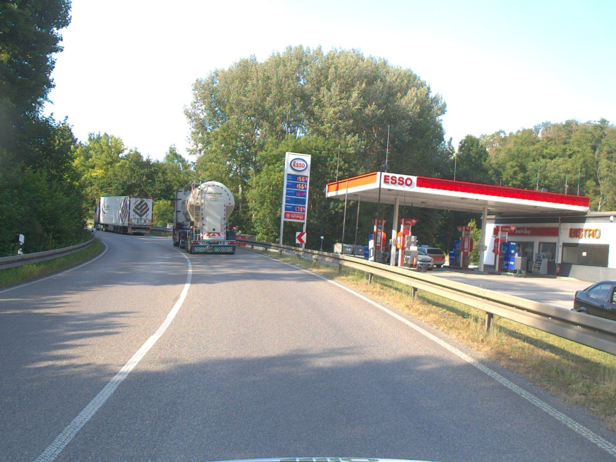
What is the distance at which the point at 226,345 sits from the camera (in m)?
8.13

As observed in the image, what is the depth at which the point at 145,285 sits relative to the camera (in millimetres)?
16395

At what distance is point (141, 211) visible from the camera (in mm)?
65401

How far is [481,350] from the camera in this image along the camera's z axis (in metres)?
8.07

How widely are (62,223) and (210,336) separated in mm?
23184

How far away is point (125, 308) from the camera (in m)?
11.8

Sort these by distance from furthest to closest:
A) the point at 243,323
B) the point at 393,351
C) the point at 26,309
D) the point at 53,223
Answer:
the point at 53,223
the point at 26,309
the point at 243,323
the point at 393,351

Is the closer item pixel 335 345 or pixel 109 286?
pixel 335 345

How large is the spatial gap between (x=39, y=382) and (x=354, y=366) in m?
3.29

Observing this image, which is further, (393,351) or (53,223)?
(53,223)

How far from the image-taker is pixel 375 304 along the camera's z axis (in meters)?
12.9

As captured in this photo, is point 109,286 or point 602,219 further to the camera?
point 602,219

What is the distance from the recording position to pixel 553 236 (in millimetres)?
45203

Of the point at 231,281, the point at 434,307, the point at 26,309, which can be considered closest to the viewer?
the point at 26,309

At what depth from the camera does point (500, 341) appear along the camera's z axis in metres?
8.56

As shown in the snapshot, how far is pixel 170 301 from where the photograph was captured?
12.8 m

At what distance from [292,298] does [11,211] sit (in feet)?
40.8

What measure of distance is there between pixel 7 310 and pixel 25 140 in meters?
28.8

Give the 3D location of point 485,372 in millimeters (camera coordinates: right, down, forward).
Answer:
(1954, 1482, 6898)

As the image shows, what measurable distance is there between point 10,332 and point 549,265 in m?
42.6

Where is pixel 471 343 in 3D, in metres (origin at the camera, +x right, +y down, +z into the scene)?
(2.23, 1.46, 8.55)

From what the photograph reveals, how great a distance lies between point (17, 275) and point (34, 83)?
70.5 feet

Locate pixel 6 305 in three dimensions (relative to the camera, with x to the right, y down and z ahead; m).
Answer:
(-5.78, 1.36, 11.82)
